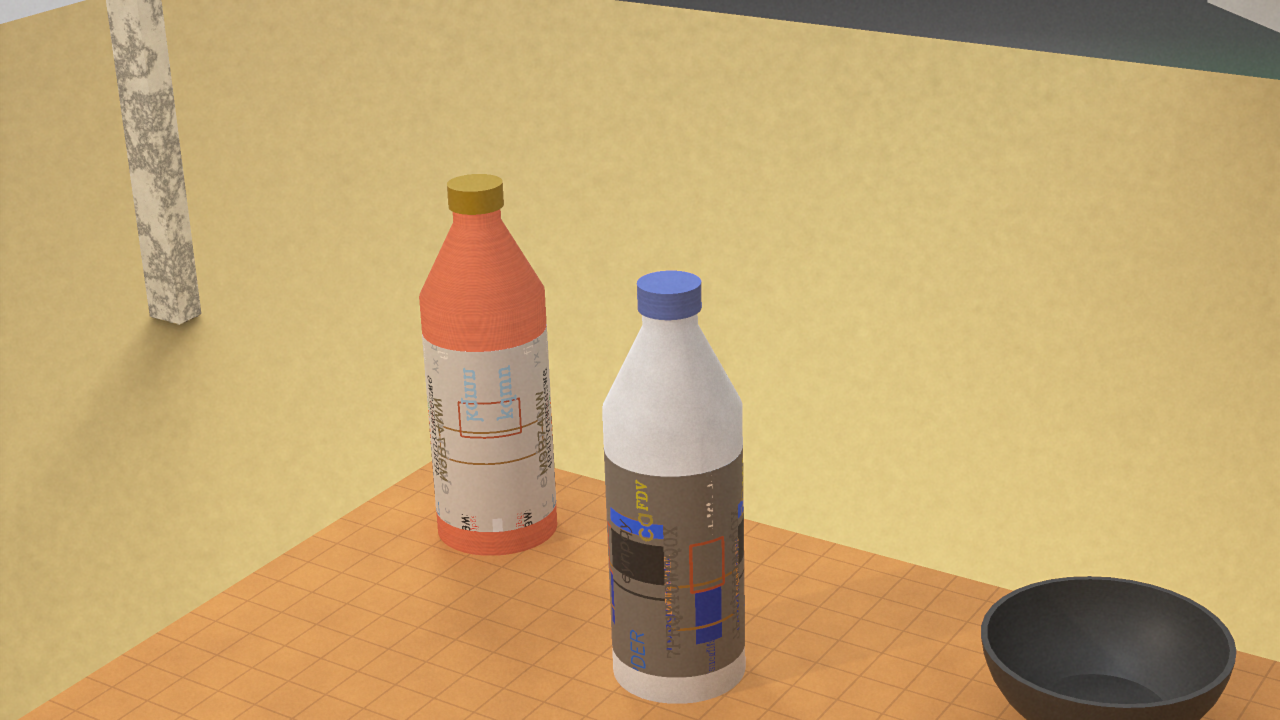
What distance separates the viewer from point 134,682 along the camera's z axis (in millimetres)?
1009

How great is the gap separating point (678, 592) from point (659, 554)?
0.022m

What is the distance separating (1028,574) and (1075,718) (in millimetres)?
1969

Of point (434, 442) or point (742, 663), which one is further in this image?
point (434, 442)

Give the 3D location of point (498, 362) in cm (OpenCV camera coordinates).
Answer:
(-7.6, 0.1, 107.3)

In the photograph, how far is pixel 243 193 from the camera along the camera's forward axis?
14.790 ft

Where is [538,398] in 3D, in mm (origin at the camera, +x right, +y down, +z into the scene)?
(-56, 21, 1097)

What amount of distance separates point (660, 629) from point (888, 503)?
2109mm

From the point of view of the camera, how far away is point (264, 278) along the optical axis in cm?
400.6

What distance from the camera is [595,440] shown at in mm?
3270

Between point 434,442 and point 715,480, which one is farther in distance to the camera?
point 434,442

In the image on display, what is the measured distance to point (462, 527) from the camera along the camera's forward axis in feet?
3.663

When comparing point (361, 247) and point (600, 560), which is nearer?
point (600, 560)

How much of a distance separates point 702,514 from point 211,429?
2.532 metres

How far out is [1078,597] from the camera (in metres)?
0.989

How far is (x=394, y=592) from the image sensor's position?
42.69 inches

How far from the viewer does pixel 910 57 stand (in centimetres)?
540.7
